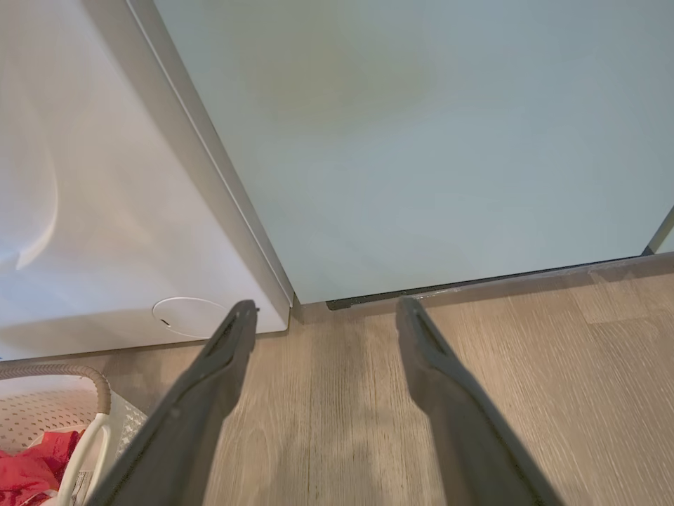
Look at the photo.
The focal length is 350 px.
1. what depth is the pale teal cabinet located at (435,140) at
Give it in cm.
26.4 cm
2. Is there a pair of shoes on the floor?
No
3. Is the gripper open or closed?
Open
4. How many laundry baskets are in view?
One
5. Would you say the spot at (12,62) or the spot at (627,70) is farther from the camera?
the spot at (627,70)
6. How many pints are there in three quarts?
Six pints
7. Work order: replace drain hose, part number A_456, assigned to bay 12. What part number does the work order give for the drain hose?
The part number for the drain hose is A_456.
